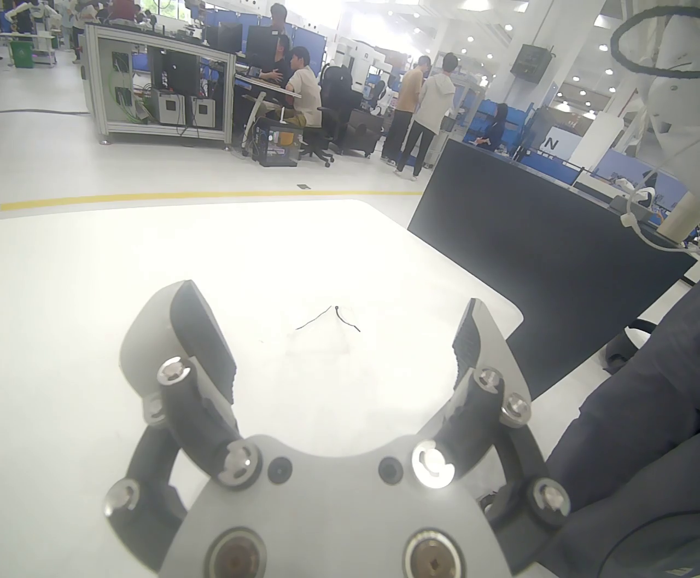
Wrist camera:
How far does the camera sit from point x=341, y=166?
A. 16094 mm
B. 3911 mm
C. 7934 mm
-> B. 3911 mm
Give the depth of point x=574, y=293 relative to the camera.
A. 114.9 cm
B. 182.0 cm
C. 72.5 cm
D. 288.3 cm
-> C. 72.5 cm
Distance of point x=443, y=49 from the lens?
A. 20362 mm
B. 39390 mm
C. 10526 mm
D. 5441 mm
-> D. 5441 mm
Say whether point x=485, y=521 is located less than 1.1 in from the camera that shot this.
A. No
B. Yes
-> A. No
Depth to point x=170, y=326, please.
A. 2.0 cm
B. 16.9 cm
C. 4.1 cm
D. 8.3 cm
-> D. 8.3 cm
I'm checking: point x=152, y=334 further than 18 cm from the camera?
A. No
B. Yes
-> A. No
